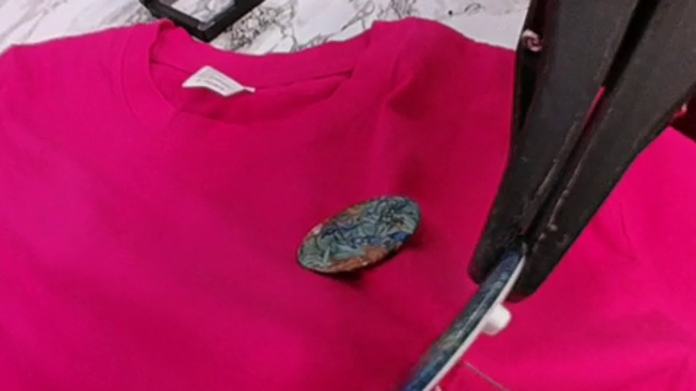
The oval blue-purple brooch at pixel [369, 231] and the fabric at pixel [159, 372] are 3.8 inches apart.
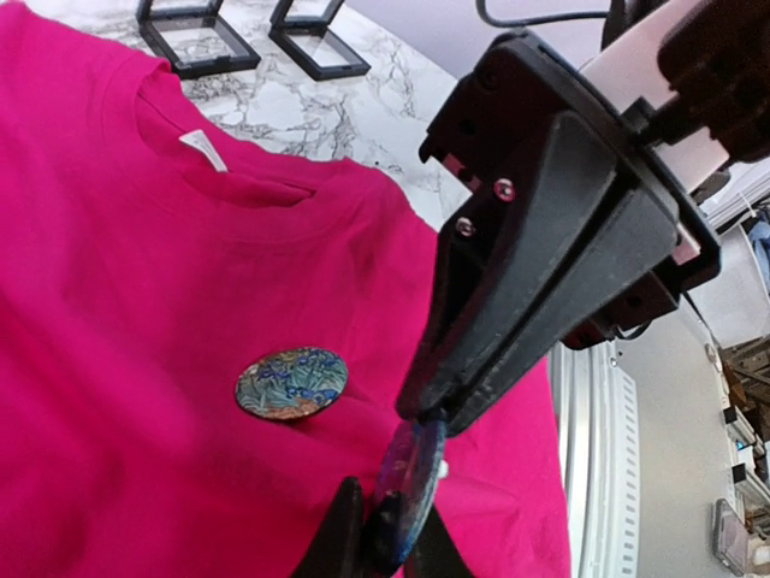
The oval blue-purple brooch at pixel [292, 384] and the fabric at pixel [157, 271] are 3.0 inches apart.
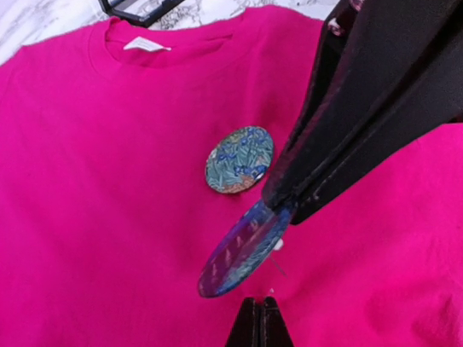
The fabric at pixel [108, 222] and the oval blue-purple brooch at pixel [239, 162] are 3.4 inches apart.
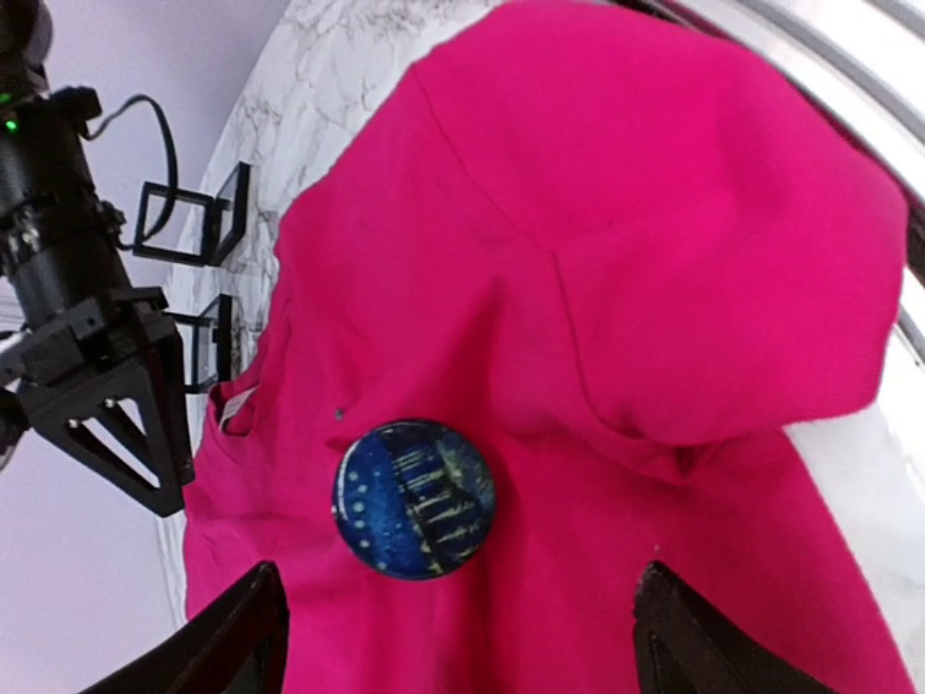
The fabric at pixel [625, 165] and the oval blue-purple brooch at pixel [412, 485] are 4.1 inches apart.
